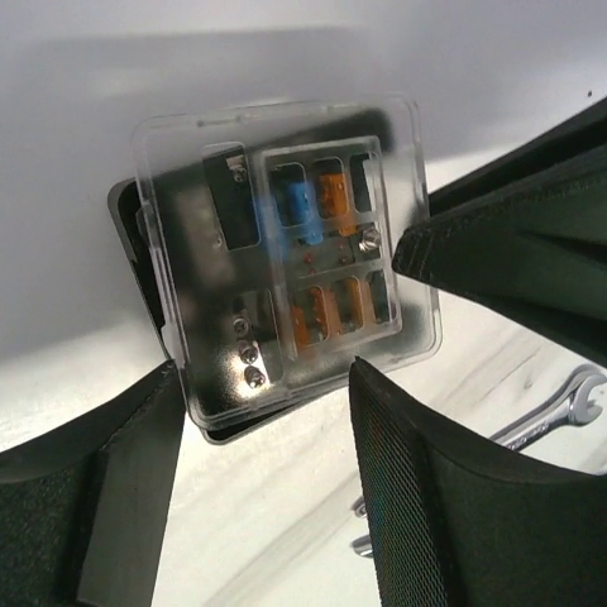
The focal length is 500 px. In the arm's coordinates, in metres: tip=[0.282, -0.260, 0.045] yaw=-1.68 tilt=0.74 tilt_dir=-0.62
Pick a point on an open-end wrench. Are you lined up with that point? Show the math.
Open-end wrench: pixel (569, 407)
Where the gripper would land if lowered vertically: (247, 365)
Offset right in the image ~ 0.204 m
Offset up in the image ~ -0.068 m
Image right, in the arm's axes = (cos(yaw), sin(yaw)) = (cos(-1.68), sin(-1.68)) = (-0.109, -0.994)
Image up, in the arm's axes = (-sin(yaw), cos(yaw)) = (0.994, -0.109)
Move = offset right * image right + offset up * image up = 0.204 * (-0.109, -0.994) + (-0.068) * (0.994, -0.109) = (-0.090, -0.195) m
New position = tip + move = (0.282, -0.260) + (-0.090, -0.195) = (0.192, -0.455) m
Distance to move = sqrt((-0.090)**2 + (-0.195)**2) = 0.215 m
Lined up (within 0.02 m)? 0.215 >= 0.02, so no
